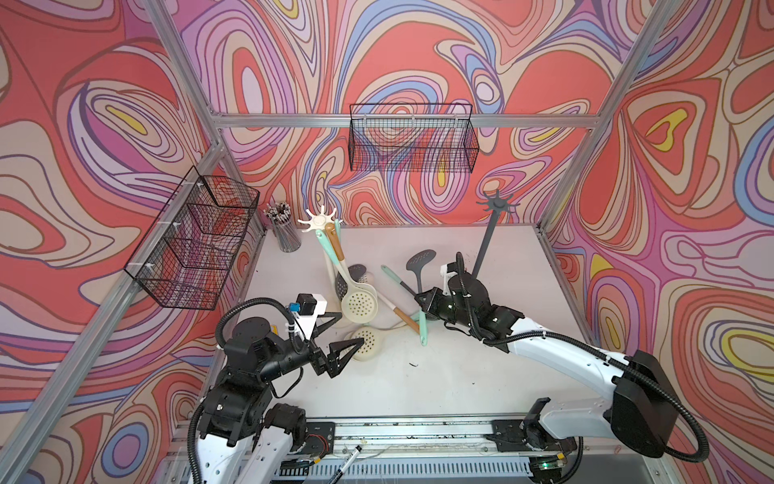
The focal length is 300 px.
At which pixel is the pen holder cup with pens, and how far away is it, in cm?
(278, 214), 101.2 cm
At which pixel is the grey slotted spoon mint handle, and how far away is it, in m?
(389, 272), 1.075 m
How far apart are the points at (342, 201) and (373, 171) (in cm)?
18.4
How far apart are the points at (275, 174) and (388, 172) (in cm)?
41.0
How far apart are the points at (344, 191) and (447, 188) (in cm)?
39.7
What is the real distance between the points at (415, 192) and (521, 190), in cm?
40.5
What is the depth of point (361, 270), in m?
1.03
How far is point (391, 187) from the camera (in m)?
1.13
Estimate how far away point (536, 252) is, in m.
1.18
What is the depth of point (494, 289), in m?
1.03
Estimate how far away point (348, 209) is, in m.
1.20
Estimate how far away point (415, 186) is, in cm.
113.0
